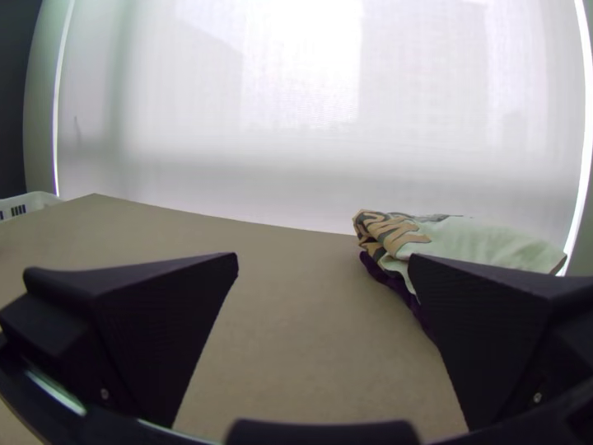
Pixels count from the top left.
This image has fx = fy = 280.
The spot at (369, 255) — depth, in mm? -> Roughly 418 millimetres.
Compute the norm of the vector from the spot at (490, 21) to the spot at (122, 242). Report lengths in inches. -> I get 36.3 inches.
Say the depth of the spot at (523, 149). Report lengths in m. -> Somewhere near 0.479 metres.
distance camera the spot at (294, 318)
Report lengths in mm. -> 316 millimetres, roughly.
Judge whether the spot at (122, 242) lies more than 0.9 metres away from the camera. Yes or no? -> no
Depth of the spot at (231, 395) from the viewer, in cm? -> 20.5 centimetres from the camera.
